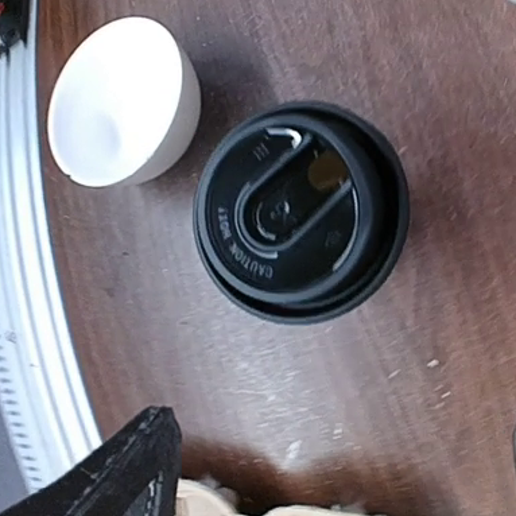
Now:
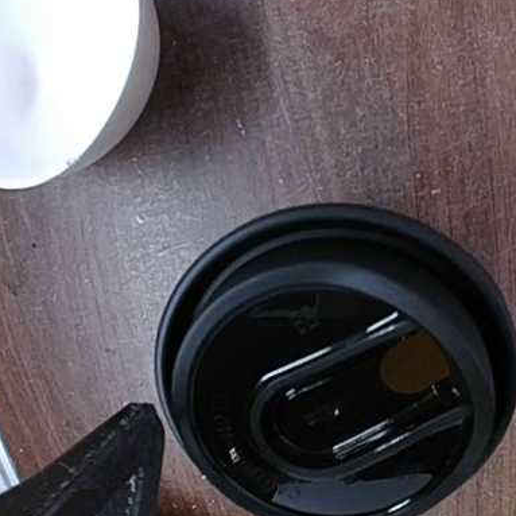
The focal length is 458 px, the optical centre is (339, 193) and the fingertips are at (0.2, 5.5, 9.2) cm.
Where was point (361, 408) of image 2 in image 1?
[301, 203]
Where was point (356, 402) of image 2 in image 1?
[298, 199]
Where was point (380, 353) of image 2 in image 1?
[306, 166]
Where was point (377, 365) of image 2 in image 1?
[306, 174]
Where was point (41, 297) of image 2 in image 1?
[131, 292]
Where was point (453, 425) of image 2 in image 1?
[345, 192]
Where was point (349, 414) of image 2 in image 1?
[295, 208]
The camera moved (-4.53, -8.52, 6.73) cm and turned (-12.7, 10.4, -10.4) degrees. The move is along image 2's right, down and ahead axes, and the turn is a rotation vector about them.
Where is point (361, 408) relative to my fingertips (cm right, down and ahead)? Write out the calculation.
Match in image 1: (301, 203)
Lens distortion: large, but it mostly cancels out here
With the camera's turn undone = (301, 203) rotated by (12.7, -10.4, 10.4) degrees = (222, 84)
Shift in y = 84 - 408 = -324 px
Pixels from centre = 84 - 193 = -109 px
Depth = (focal length * move down - pixels from centre * move ahead) / shift = (458 * (-8.52) - (-109) * 6.73) / (-324) = (-3902.16 - (-733.57)) / (-324) = -3168.59 / (-324) = 9.8 cm
Right of the camera: about 0.5 cm
Down from the camera: about 5.0 cm
Offset = (right, down, depth) - fingertips = (0.5, 5.0, 9.8) - (0.2, 5.5, 9.2) = (0.3, -0.5, 0.6) cm
If I closed now, would that point be between the fingertips? maybe
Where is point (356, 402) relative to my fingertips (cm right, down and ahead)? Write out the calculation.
Match in image 1: (298, 199)
Lens distortion: large, but it mostly cancels out here
With the camera's turn undone = (298, 199) rotated by (12.7, -10.4, 10.4) degrees = (219, 79)
Shift in y = 79 - 402 = -323 px
Pixels from centre = 79 - 193 = -114 px
Depth = (focal length * move down - pixels from centre * move ahead) / shift = (458 * (-8.52) - (-114) * 6.73) / (-323) = (-3902.16 - (-767.22)) / (-323) = -3134.94 / (-323) = 9.7 cm
Right of the camera: about 0.4 cm
Down from the camera: about 4.8 cm
Offset = (right, down, depth) - fingertips = (0.4, 4.8, 9.7) - (0.2, 5.5, 9.2) = (0.2, -0.7, 0.5) cm
If I closed now, would that point be between the fingertips? maybe
